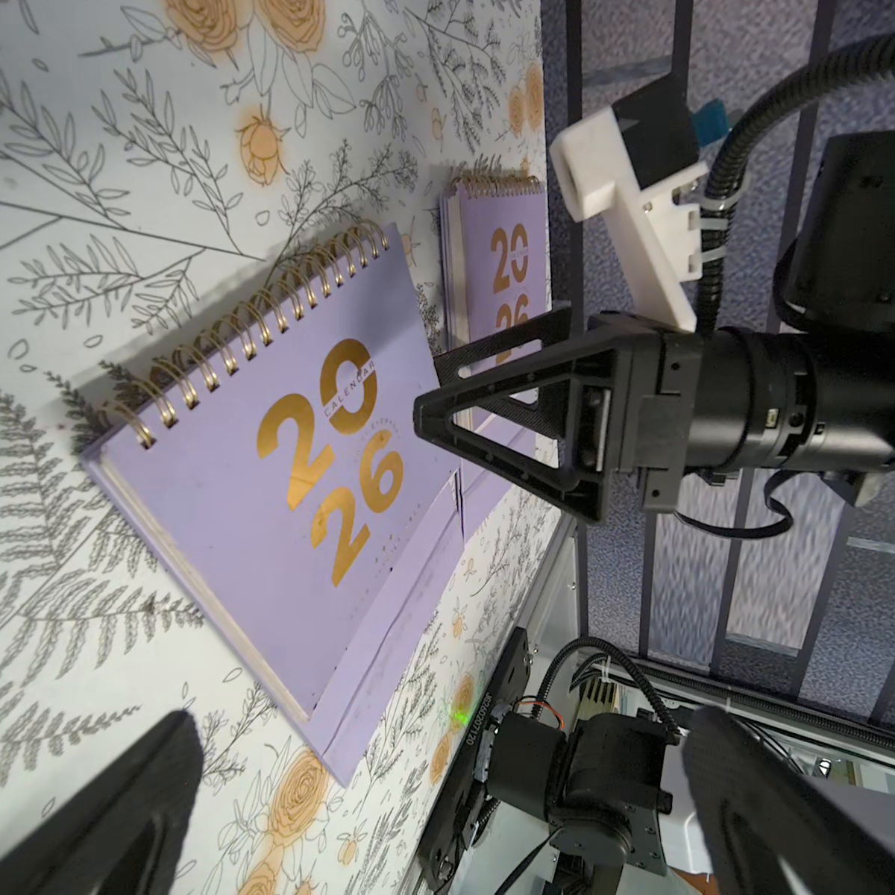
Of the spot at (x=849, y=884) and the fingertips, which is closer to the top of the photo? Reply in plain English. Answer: The fingertips are nearer the top of the photo than the spot at (x=849, y=884).
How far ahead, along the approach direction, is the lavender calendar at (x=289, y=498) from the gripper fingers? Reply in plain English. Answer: Projected onto the approach axis, the distance from the fingertips to the lavender calendar at (x=289, y=498) comes to 9.6cm.
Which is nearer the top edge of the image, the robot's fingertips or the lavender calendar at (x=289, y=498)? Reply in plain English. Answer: The lavender calendar at (x=289, y=498) is nearer the top of the image than the robot's fingertips.
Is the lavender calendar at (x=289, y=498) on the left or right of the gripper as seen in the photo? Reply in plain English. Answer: Measured against the claw, the lavender calendar at (x=289, y=498) lies left.
